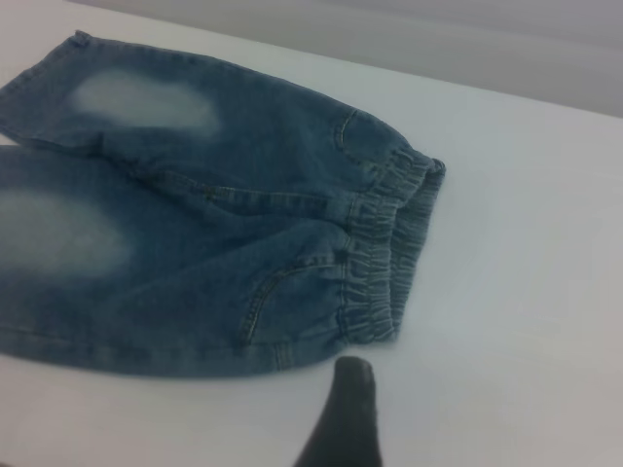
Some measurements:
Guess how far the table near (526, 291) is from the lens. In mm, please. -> That's 524mm.
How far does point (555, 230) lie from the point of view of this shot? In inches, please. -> It's about 22.6in away.
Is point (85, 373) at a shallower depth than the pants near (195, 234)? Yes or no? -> Yes
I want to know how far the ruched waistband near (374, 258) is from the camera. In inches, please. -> Depth: 20.1in.
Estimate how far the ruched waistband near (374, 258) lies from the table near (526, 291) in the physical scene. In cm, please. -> approx 13.8cm
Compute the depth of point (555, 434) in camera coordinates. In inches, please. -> 17.3in from the camera.
